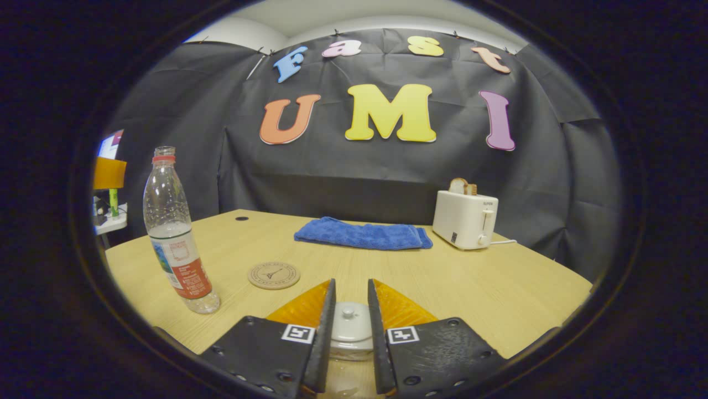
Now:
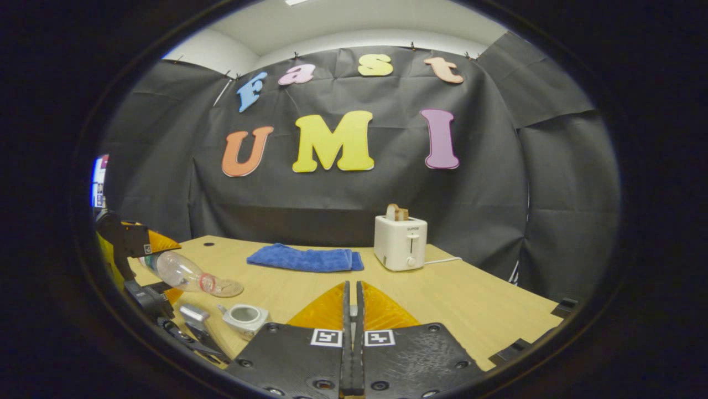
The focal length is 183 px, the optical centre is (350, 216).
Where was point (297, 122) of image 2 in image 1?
[350, 90]
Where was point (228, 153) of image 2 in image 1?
[268, 121]
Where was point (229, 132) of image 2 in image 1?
[268, 101]
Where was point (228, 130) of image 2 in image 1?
[266, 100]
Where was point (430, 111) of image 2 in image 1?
[487, 93]
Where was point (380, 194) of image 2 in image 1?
[441, 169]
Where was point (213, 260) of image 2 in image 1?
[249, 236]
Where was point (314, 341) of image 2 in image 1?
on the gripper
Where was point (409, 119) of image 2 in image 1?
[467, 98]
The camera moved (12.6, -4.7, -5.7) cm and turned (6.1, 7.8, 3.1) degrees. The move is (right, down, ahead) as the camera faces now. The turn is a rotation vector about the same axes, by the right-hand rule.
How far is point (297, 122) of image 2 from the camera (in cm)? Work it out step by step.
Same point in image 1: (350, 90)
Lens distortion: too large to triangulate
Depth by eye ≈ 74.4 cm
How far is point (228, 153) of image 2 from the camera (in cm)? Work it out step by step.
Same point in image 1: (268, 121)
Lens distortion: too large to triangulate
Depth by eye ≈ 76.4 cm
